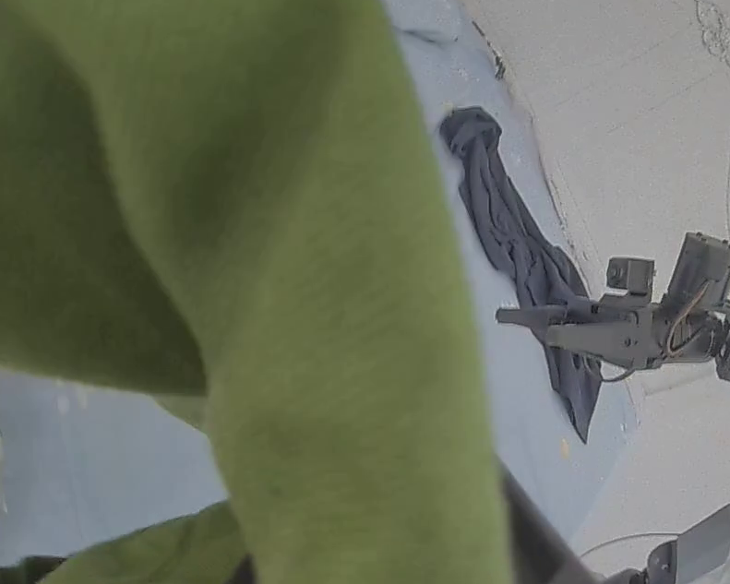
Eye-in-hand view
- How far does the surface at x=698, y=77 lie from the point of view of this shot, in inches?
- Roughly 33.5 in from the viewpoint.
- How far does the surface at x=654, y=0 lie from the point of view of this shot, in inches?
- Roughly 34.4 in from the viewpoint.
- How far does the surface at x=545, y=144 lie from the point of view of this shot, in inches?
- Roughly 44.7 in from the viewpoint.
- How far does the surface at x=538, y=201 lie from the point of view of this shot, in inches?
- Roughly 40.8 in from the viewpoint.
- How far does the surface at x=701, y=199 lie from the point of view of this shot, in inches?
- Roughly 35.3 in from the viewpoint.
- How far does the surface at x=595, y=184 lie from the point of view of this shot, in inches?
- Roughly 41.8 in from the viewpoint.
